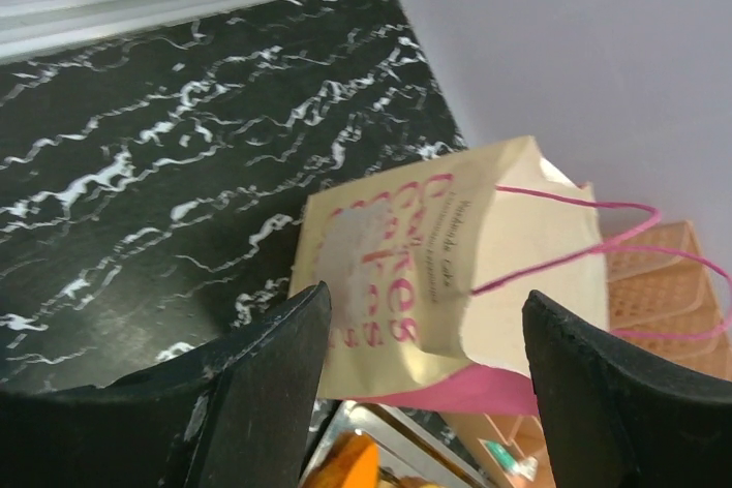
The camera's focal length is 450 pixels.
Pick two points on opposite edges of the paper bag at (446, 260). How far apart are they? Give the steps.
True size ≈ 20.3 cm
Endpoints: (422, 162), (483, 410)
Size in the image = √((483 − 422)² + (410 − 162)²) = 255 px
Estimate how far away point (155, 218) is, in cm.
38.0
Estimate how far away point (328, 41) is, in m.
0.54
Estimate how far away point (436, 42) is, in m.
0.66
